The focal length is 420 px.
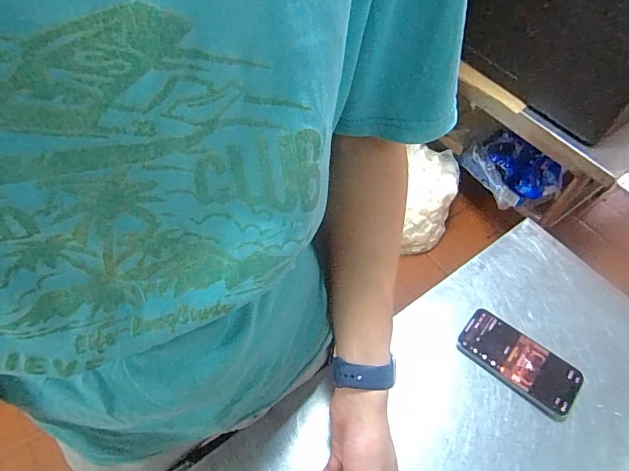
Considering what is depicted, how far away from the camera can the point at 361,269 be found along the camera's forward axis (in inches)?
14.48

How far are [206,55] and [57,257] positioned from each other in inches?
4.71

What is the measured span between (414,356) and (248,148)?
16.58 inches

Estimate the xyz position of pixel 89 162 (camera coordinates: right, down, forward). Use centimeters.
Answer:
(-9.6, -3.1, 17.8)

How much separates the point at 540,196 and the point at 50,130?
149.6 cm

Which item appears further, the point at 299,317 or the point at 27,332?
the point at 299,317

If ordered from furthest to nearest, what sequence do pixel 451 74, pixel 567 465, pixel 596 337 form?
pixel 596 337 → pixel 567 465 → pixel 451 74

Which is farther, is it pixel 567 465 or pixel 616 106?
pixel 616 106

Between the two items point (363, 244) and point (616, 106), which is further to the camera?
point (616, 106)

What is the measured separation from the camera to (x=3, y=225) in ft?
0.566

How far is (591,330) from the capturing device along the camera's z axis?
0.558 m

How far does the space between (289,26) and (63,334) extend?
19.3cm

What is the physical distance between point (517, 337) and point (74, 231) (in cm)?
52.8

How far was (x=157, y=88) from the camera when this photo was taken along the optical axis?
0.164 metres

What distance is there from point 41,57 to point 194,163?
0.069 meters

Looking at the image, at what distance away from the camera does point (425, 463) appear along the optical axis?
46.8cm

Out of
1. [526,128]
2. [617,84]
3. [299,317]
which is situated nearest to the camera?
[299,317]

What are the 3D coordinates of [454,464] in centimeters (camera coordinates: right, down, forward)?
(15.6, 25.7, 46.6)

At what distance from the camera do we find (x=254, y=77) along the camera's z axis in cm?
18.1

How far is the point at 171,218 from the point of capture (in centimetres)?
21.2

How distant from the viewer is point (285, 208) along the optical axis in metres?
0.228

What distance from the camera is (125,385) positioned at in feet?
0.931

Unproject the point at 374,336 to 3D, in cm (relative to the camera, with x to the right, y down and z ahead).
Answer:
(5.4, 9.1, 37.5)
